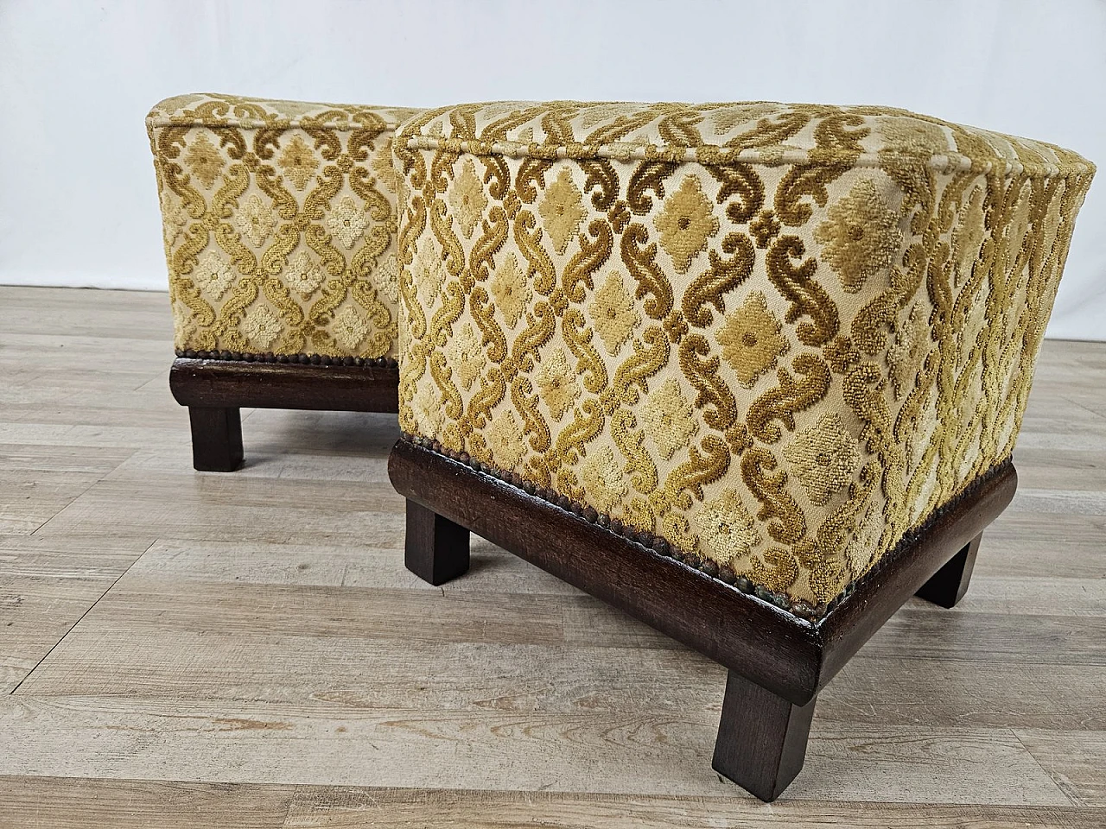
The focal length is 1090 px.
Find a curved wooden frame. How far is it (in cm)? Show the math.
Position in the image: (698, 599)
Edge pixels: (410, 528), (950, 604)
Size in pixels = √((950 - 410)² + (604 - 528)²) = 545 px
True size ≈ 45.5 cm
Depth = focal length × true size / size in pixels = 1090 × 45.5 / 545 = 91.0 cm
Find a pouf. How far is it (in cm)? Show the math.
Position in the image: (721, 367)
Edge pixels: (401, 334), (1026, 401)
Size in pixels = √((1026 - 401)² + (401 - 334)²) = 629 px
True size ≈ 49.4 cm
Depth = focal length × true size / size in pixels = 1090 × 49.4 / 629 = 85.6 cm
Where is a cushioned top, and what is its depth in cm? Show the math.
Position in the image: (734, 134)
Edge pixels: (408, 123), (1089, 167)
Size in pixels = √((1089 - 408)² + (167 - 123)²) = 682 px
True size ≈ 50.1 cm
Depth = focal length × true size / size in pixels = 1090 × 50.1 / 682 = 80.1 cm
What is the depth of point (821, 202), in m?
0.739
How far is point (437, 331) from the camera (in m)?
1.050
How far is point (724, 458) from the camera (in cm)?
82.9
